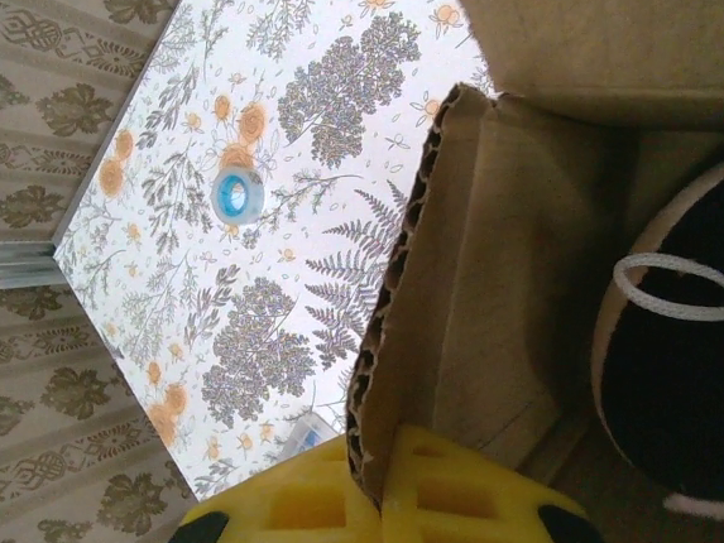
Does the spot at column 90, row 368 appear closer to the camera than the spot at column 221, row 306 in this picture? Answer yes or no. No.
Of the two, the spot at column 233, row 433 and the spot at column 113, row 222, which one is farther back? I'd go with the spot at column 113, row 222.
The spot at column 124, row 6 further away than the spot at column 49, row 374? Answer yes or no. No.
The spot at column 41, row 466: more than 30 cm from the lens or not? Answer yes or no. Yes.
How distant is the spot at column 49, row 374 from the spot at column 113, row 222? Around 19.3 cm.
